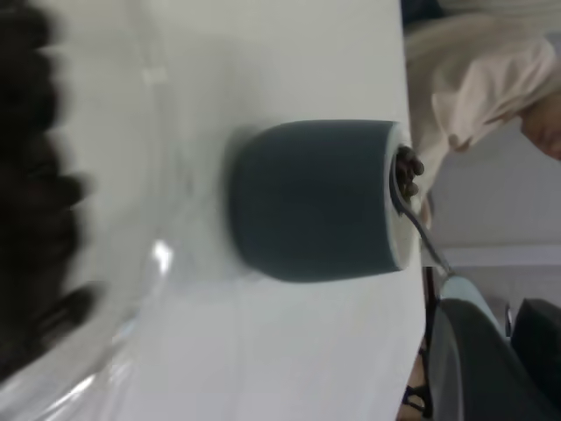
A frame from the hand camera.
Q1. the depth at pixel [402, 323] in centimetres? Use a full sentence.
A1. As far as I can tell, pixel [402, 323] is 70.1 centimetres from the camera.

Q2. the depth at pixel [287, 69] in centimetres? Use a full sentence.
A2. As far as I can tell, pixel [287, 69] is 37.6 centimetres from the camera.

Q3. the depth at the person near [490, 79] in centimetres? Use a full sentence.
A3. As far as I can tell, the person near [490, 79] is 96.3 centimetres from the camera.

Q4. the depth at pixel [79, 344] in centimetres? Use a full sentence.
A4. As far as I can tell, pixel [79, 344] is 19.5 centimetres from the camera.

Q5. the depth at pixel [507, 189] in centimetres? Use a full sentence.
A5. As far as I can tell, pixel [507, 189] is 147.1 centimetres from the camera.

Q6. the depth at pixel [324, 178] in centimetres? Use a full sentence.
A6. As far as I can tell, pixel [324, 178] is 26.0 centimetres from the camera.

Q7. How far is it from the person near [490, 79] over to pixel [79, 344] in centimetres? Use a full sentence.
A7. The distance from the person near [490, 79] to pixel [79, 344] is 93.1 centimetres.

